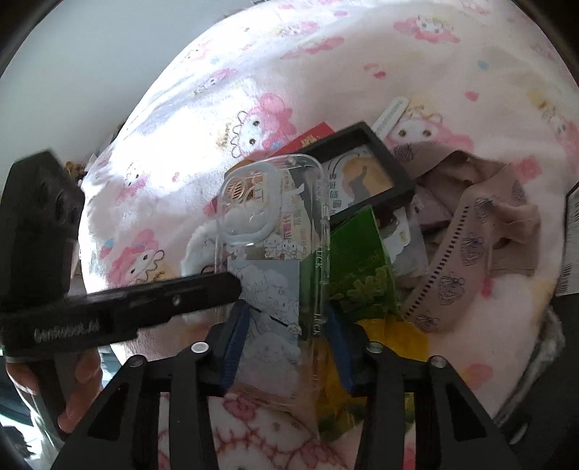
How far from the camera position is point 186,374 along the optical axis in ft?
0.199

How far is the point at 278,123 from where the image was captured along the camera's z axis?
191 millimetres

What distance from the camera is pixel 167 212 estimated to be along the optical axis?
221 mm

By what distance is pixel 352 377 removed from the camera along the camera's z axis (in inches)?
2.59

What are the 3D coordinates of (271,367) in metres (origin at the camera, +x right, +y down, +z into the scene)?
(-0.008, 0.065, 0.110)

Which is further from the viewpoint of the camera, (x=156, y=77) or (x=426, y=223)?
(x=156, y=77)

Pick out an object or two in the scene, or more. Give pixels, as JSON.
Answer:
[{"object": "clear plastic phone case", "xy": [267, 252]}]

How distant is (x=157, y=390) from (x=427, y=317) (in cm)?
13.3

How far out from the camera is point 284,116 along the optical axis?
0.188 metres

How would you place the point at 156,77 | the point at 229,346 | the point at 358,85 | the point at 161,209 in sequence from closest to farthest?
the point at 229,346, the point at 358,85, the point at 161,209, the point at 156,77

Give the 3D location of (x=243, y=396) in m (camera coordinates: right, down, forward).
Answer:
(-0.026, 0.093, 0.114)

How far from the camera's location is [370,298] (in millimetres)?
110

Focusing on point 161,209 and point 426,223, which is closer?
point 426,223

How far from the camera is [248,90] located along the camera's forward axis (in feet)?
0.658

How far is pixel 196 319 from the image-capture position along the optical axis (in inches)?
5.65

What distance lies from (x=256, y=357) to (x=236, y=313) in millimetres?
31

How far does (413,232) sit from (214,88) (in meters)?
0.303

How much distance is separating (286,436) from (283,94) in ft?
0.922
